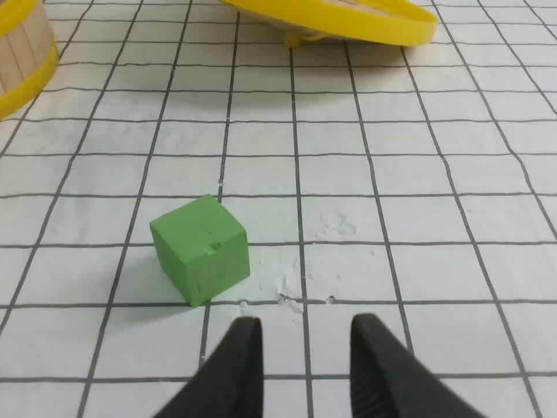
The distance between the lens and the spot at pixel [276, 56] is 18 in.
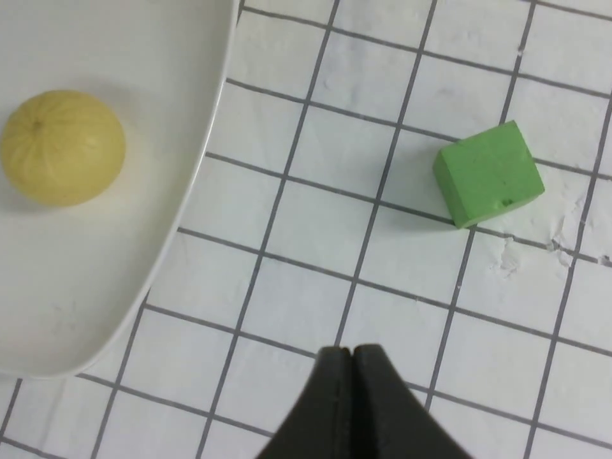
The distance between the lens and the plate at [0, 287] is 11 in.
